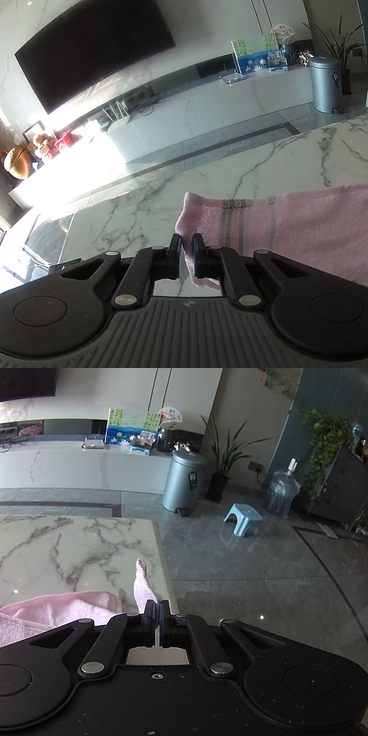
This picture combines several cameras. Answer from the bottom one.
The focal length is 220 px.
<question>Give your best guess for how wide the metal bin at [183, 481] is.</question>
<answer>0.25 m</answer>
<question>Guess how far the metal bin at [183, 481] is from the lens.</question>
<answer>1.38 m</answer>
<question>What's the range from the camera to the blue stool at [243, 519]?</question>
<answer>1.43 m</answer>
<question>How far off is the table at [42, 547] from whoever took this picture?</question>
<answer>0.51 m</answer>
